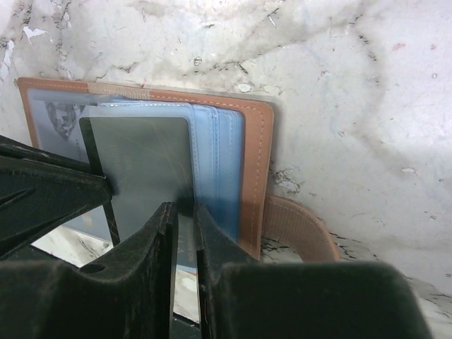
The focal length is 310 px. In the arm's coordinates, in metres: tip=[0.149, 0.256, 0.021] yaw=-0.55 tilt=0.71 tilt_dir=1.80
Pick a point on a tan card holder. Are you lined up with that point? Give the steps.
Tan card holder: pixel (274, 217)
Spot straight below the gripper: (197, 200)
Error right in the picture ~ 0.041 m
Error up in the picture ~ 0.004 m
Picture right, in the arm's axes = (cos(yaw), sin(yaw)) = (cos(-0.55), sin(-0.55)) = (0.853, -0.523)
Picture up, in the arm's axes = (-sin(yaw), cos(yaw)) = (0.523, 0.853)
Move = error right * picture right + error up * picture up = 0.041 * (0.853, -0.523) + 0.004 * (0.523, 0.853) = (0.037, -0.018) m
Target = tip + move = (0.149, 0.256) + (0.037, -0.018) = (0.186, 0.238) m
Distance to move = sqrt(0.037**2 + (-0.018)**2) = 0.041 m
Lined up (within 0.02 m)? 0.041 >= 0.02, so no
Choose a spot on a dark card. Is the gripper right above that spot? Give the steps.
Dark card: pixel (137, 146)
Spot straight below the gripper: (197, 200)
Error right in the picture ~ -0.023 m
Error up in the picture ~ 0.030 m
Picture right, in the arm's axes = (cos(yaw), sin(yaw)) = (cos(-0.55), sin(-0.55)) = (0.853, -0.523)
Picture up, in the arm's axes = (-sin(yaw), cos(yaw)) = (0.523, 0.853)
Move = error right * picture right + error up * picture up = -0.023 * (0.853, -0.523) + 0.030 * (0.523, 0.853) = (-0.004, 0.038) m
Target = tip + move = (0.149, 0.256) + (-0.004, 0.038) = (0.145, 0.294) m
Distance to move = sqrt((-0.004)**2 + 0.038**2) = 0.038 m
Lined up (within 0.02 m)? 0.038 >= 0.02, so no
